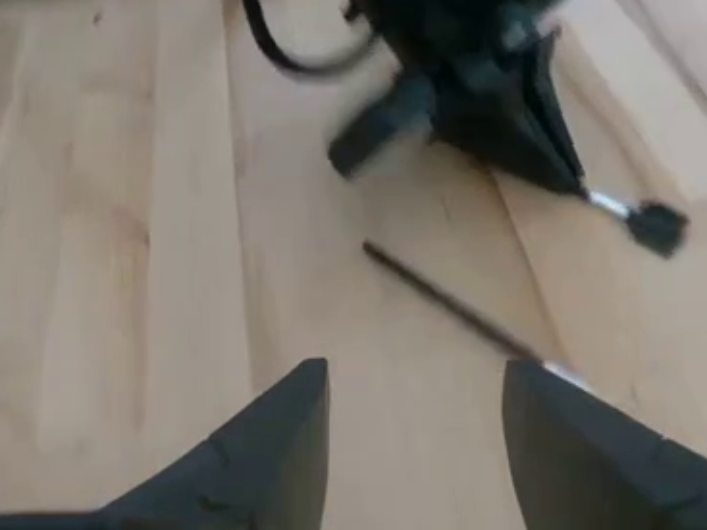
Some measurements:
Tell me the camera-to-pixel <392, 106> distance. 26.3 centimetres
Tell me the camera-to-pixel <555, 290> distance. 29.2 centimetres
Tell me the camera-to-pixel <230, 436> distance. 7.3 centimetres
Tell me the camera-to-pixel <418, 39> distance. 28.7 centimetres
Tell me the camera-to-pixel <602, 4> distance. 43.2 centimetres
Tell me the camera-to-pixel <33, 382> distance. 27.6 centimetres
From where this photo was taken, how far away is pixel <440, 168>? 34.4 centimetres
